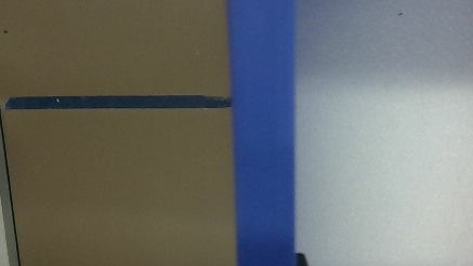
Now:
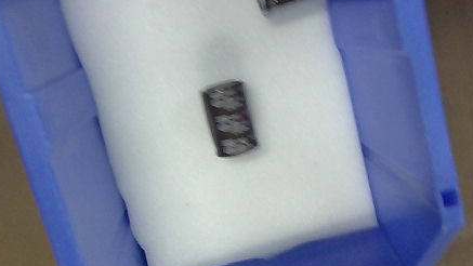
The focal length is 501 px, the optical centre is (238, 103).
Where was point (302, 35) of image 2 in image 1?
out of view
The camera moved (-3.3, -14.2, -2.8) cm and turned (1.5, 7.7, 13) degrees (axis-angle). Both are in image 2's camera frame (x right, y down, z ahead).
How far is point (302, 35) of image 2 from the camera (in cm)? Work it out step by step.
Match in image 1: out of view, so can't triangulate
Estimated depth: about 36.8 cm
